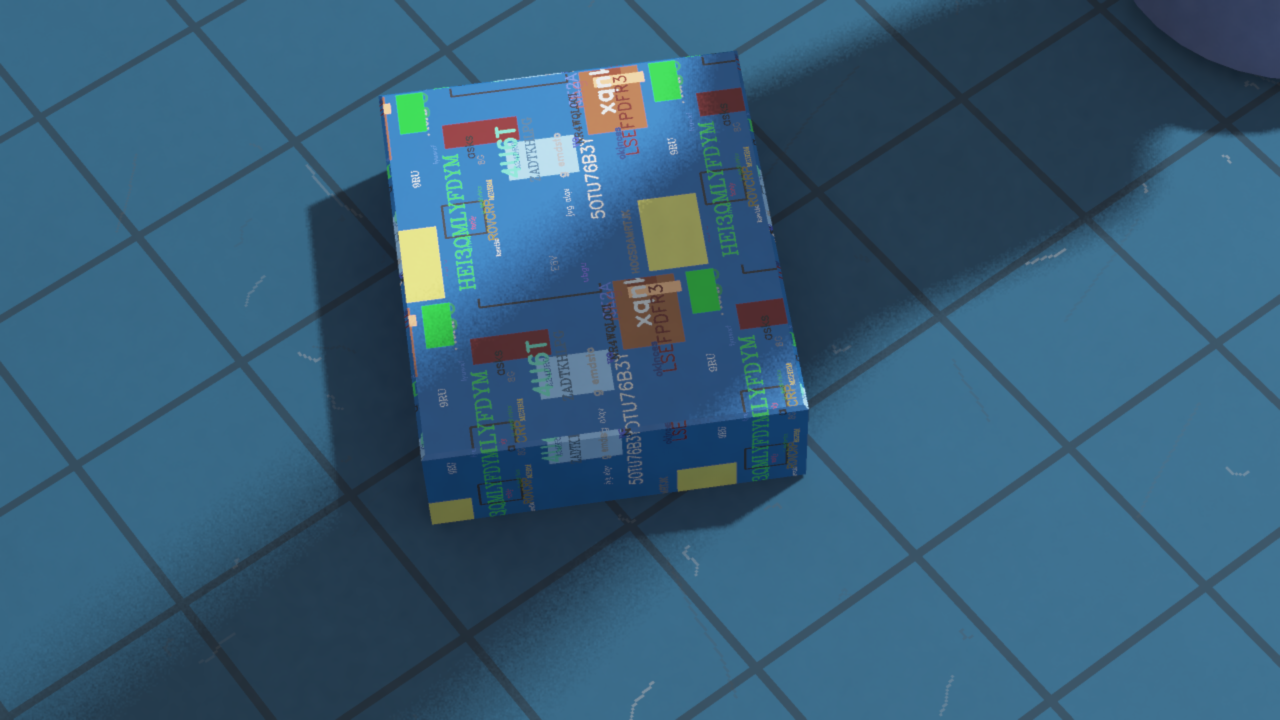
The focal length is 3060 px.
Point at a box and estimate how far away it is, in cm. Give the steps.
Location: (591, 288)
Edge pixels: (569, 72), (623, 498)
Span in the image = √((623 - 569)² + (498 - 72)²) = 429 px
Actual span ≈ 9.1 cm
Distance from the camera = focal length · actual span / span in the image = 3060 · 9.1 / 429 = 64.9 cm
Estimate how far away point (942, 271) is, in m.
0.634
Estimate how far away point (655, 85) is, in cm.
62.9
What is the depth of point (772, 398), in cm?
58.8
